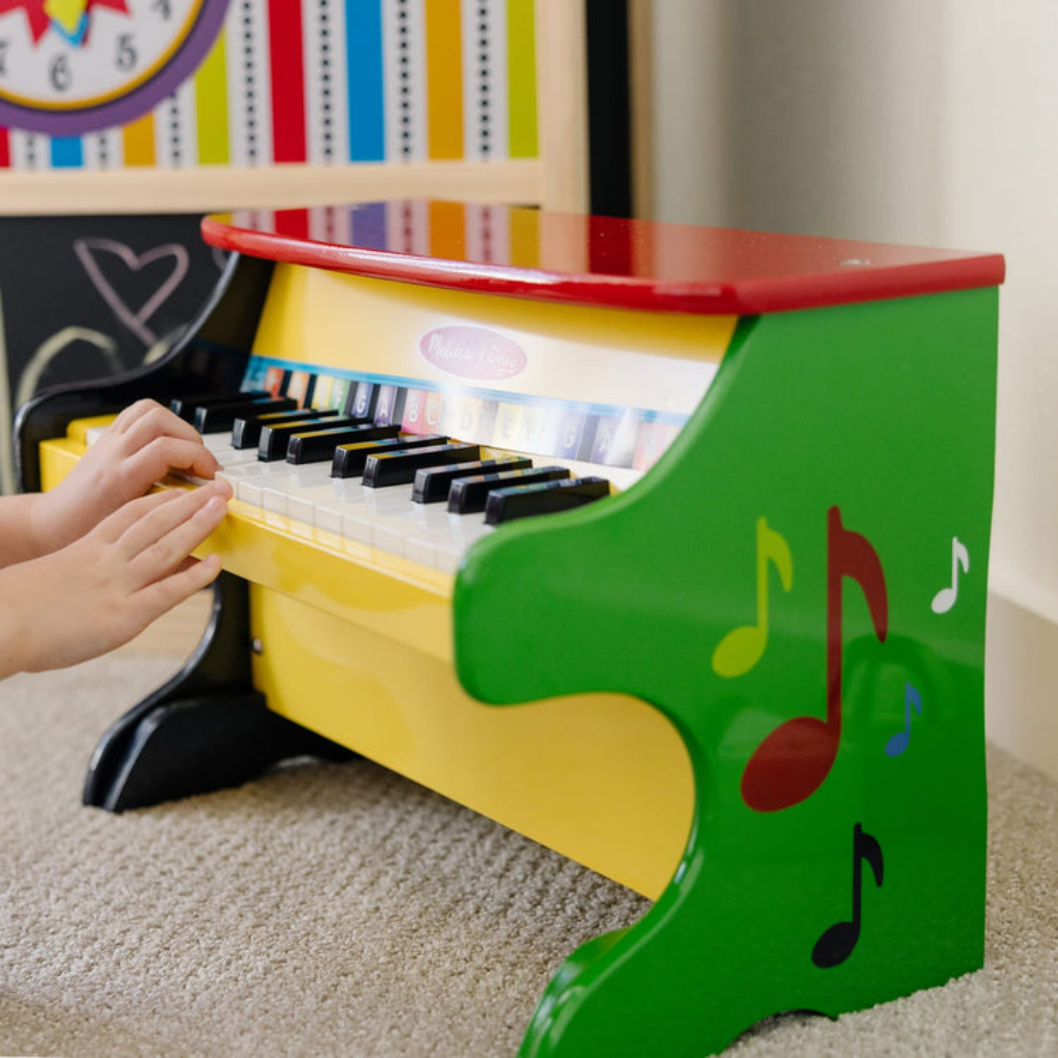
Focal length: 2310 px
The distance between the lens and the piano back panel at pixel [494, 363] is 103.7 centimeters.
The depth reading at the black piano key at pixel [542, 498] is 92.1 centimeters.
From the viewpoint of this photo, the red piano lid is 98.6 centimeters away.
